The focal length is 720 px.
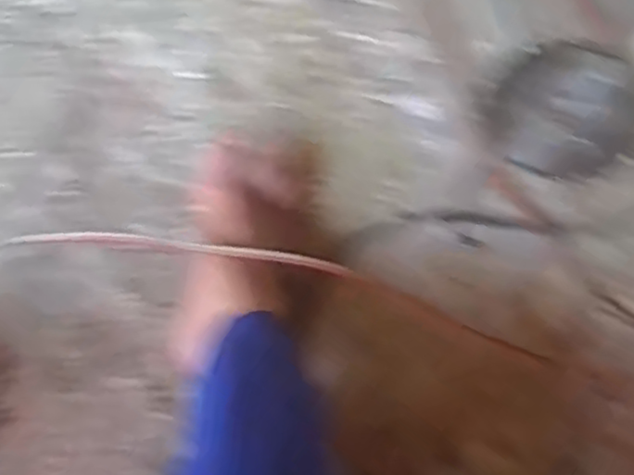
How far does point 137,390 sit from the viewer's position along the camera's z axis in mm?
625

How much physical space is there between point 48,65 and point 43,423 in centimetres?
40.7

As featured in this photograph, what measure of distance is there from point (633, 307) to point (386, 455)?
0.263 m

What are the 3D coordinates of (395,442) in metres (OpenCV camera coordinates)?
(0.066, 0.175, 0.607)

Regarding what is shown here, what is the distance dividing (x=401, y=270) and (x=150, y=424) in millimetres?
270

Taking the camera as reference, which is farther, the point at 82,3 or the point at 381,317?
the point at 82,3

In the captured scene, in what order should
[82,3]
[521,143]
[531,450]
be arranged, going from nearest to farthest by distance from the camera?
[531,450] → [521,143] → [82,3]

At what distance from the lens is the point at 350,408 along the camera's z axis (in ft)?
2.042

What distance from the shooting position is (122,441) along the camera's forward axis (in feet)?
1.978

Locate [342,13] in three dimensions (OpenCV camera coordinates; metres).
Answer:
(0.028, -0.256, 0.832)

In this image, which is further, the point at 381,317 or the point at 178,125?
the point at 178,125

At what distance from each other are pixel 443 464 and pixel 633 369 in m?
0.189

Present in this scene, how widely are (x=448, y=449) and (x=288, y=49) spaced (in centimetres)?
47.1

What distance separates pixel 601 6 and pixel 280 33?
1.212ft

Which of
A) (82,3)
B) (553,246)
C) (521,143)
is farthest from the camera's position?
(82,3)

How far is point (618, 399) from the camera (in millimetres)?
619

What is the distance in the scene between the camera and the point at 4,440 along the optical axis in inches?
23.67

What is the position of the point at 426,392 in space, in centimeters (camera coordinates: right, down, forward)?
(9.3, 13.3, 61.3)

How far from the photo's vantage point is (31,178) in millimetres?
737

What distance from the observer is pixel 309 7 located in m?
0.838

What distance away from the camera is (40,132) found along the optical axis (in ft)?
2.503

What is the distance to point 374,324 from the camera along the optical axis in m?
0.638
